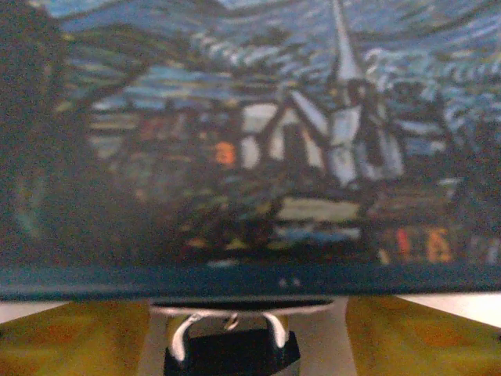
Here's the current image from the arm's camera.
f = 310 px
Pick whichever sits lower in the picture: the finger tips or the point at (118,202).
the finger tips
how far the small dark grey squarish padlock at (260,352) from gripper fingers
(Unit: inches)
0.5in
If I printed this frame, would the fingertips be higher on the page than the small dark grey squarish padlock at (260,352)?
yes
